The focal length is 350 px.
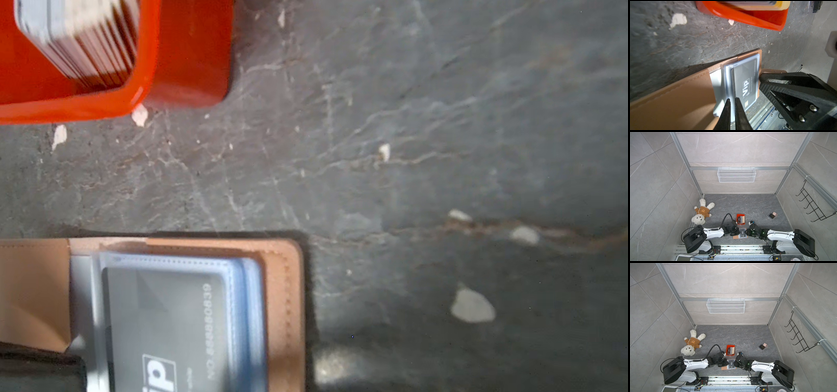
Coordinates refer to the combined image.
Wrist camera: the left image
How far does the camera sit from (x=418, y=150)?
0.088m

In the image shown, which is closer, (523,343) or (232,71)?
(523,343)

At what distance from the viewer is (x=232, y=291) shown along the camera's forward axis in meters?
0.092

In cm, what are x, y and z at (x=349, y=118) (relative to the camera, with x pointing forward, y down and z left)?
(9.3, -1.7, -0.7)

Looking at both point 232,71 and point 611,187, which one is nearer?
point 611,187

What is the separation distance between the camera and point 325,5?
9.6 cm

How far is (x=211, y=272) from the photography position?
95mm

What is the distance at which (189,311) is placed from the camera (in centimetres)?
9.7

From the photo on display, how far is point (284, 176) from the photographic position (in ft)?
0.325

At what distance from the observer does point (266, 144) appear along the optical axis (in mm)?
101

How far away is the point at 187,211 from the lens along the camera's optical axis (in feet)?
0.364

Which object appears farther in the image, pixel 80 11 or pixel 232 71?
pixel 232 71

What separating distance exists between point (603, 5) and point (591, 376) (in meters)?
0.063

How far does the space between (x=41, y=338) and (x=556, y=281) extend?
17.5 cm

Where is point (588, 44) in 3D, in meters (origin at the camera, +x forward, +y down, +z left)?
(0.079, -0.025, -0.047)

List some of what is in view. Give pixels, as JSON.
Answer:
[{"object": "card holder", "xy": [18, 294]}]

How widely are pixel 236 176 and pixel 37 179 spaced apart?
4.42 inches
